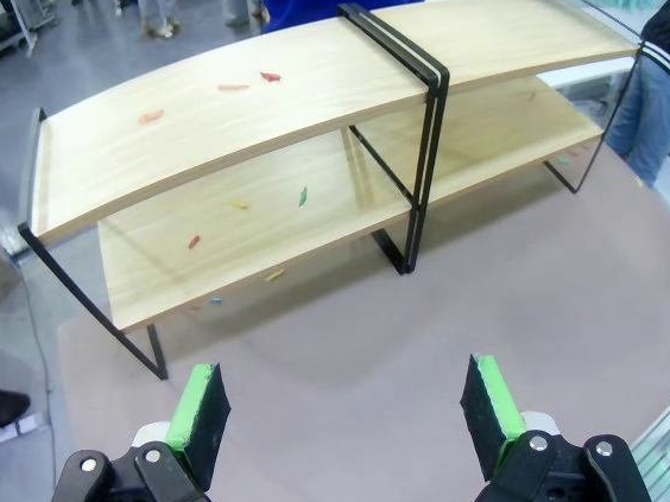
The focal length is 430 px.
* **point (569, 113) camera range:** 25.9 in
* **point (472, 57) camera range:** 17.1 in
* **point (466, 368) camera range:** 23.1 in
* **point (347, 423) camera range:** 21.7 in
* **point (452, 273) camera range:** 26.5 in
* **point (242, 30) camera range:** 103.2 in
